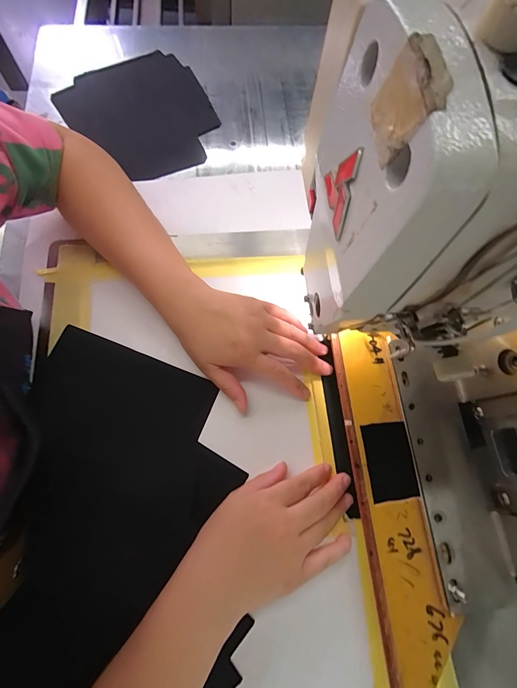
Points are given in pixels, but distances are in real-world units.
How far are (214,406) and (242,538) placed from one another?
0.117 metres

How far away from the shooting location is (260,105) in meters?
0.449

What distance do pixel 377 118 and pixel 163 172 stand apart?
13.91 inches

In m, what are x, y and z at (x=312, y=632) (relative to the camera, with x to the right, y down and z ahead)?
(0.045, 0.243, 0.267)

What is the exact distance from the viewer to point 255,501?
25.2 cm

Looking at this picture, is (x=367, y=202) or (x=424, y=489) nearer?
(x=367, y=202)

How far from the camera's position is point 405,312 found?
175 millimetres

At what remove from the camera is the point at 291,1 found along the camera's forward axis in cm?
73.1

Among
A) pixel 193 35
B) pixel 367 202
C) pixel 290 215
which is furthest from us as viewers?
pixel 193 35

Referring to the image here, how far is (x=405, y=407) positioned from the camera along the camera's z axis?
29.1 centimetres

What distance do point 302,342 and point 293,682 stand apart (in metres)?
0.280

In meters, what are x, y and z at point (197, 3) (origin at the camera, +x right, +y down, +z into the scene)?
(-0.149, -0.829, 0.772)

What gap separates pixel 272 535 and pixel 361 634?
12.8 cm

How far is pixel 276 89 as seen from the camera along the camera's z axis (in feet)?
1.509

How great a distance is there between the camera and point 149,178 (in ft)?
1.297

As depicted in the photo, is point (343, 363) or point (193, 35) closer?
point (343, 363)

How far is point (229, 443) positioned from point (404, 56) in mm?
288

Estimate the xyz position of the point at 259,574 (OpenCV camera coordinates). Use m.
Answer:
(0.001, 0.168, 0.231)

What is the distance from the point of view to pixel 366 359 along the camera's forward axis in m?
0.310

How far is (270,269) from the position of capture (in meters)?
0.373

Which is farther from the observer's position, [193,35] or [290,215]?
[193,35]

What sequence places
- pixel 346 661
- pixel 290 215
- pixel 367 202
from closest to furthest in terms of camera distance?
pixel 367 202
pixel 346 661
pixel 290 215

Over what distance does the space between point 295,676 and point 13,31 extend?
2.662 metres
